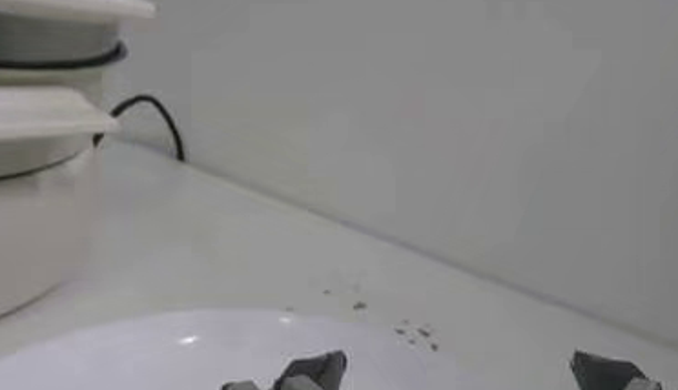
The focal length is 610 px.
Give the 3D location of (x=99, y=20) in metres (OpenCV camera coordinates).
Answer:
(-0.113, -0.083, 0.316)

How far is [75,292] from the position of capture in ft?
1.36

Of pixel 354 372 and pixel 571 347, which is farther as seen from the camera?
pixel 571 347

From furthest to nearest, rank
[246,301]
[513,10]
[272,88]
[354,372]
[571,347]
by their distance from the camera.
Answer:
[272,88] → [513,10] → [571,347] → [246,301] → [354,372]

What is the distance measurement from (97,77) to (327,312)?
21.6 centimetres

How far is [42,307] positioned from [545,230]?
40.4cm

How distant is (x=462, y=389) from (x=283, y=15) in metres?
0.41

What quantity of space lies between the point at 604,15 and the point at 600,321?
0.28 m

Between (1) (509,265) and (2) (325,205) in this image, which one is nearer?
(1) (509,265)

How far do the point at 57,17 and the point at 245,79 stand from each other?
361 mm

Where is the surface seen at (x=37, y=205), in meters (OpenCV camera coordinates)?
(-0.164, 0.006, 0.362)

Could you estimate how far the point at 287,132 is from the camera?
643 mm

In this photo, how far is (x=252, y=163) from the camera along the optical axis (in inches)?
26.27

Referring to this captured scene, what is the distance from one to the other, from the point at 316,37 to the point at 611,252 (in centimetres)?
35.1

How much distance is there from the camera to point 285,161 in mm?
650

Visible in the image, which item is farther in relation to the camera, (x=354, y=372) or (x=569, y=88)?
(x=569, y=88)

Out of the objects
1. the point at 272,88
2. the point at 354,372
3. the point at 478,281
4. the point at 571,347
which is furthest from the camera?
the point at 272,88

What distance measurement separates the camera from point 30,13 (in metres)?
0.28

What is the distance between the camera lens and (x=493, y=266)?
0.58 metres

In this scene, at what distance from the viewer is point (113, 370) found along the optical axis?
0.32 metres

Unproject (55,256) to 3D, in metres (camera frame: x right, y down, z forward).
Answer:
(-0.168, 0.038, 0.391)

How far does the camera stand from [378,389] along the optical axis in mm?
365

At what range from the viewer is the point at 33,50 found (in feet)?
1.05
